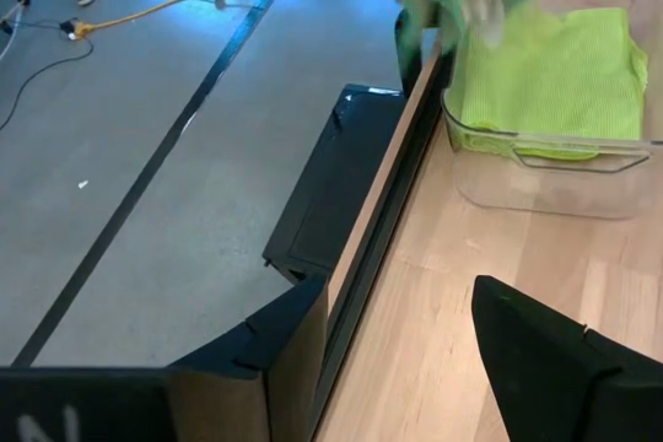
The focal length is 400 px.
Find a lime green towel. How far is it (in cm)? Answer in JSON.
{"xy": [555, 84], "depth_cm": 34.6}
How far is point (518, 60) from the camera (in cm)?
35.9
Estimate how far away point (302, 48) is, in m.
1.802
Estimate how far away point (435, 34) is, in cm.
42.6
